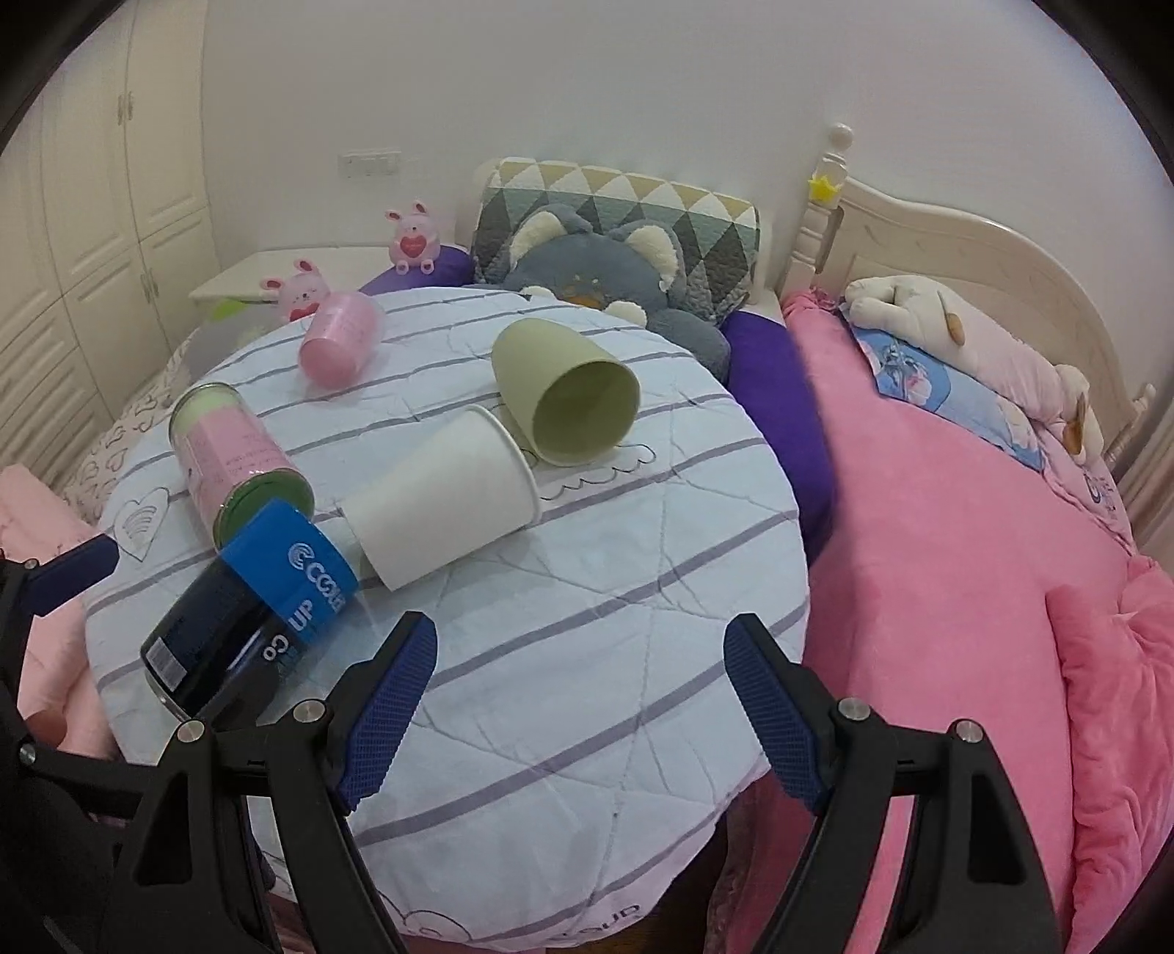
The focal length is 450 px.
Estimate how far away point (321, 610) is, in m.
0.174
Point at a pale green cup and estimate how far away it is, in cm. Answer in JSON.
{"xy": [572, 398], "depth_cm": 30.7}
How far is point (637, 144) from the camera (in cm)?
84.7
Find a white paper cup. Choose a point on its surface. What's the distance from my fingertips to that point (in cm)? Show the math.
Where the fingertips would meet: at (582, 627), depth ≈ 12.9 cm
White paper cup: at (467, 488), depth ≈ 20.5 cm
Forward = object depth - fingertip depth = 20.5 - 12.9 = 7.6 cm
Right of the fingertips ≈ -5.2 cm
Down from the fingertips ≈ -4.3 cm
Total distance = sqrt(forward^2 + right^2 + down^2) = sqrt(7.6^2 + (-5.2)^2 + (-4.3)^2) = 10.2 cm
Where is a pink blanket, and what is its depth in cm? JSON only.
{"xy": [939, 564], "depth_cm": 46.7}
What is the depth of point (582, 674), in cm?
20.2
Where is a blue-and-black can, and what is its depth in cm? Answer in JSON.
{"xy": [221, 650], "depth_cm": 13.2}
